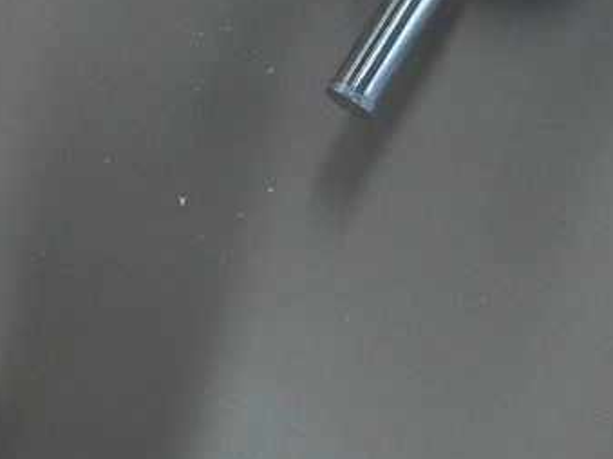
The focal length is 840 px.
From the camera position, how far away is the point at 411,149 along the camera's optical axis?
1.136 feet

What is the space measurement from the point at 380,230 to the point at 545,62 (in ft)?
0.310

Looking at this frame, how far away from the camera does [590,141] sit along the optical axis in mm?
345

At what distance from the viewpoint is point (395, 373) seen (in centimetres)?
35.0

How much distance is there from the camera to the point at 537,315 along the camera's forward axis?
0.348 m

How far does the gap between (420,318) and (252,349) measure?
7.0cm

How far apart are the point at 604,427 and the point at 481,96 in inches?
5.47

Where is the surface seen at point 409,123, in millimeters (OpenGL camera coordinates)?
(42, 43, -346)

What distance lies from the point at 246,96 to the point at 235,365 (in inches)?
4.41

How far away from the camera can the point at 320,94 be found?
34.6cm

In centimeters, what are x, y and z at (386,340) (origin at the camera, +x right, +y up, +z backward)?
(3.2, -4.5, -34.9)

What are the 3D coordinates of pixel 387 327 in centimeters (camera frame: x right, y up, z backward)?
(3.3, -4.0, -34.9)

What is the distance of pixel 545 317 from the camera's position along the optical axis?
1.143ft

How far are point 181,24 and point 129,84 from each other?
0.111 feet

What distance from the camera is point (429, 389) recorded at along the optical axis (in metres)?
0.350

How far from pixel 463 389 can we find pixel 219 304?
0.104 meters

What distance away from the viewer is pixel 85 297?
1.148 ft

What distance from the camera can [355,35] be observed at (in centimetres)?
34.4
